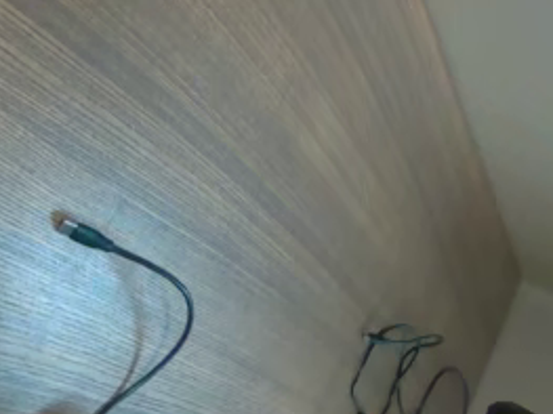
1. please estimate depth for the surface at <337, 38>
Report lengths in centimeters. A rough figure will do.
48
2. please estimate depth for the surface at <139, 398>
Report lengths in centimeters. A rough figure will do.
41
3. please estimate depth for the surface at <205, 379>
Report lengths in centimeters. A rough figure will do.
46
